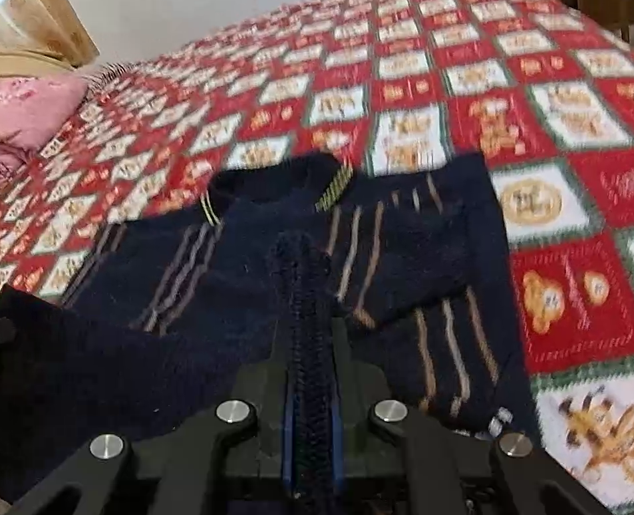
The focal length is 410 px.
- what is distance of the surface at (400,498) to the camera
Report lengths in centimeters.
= 6.7
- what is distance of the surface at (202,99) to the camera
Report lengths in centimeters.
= 73.2
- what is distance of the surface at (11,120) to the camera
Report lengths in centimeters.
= 97.1
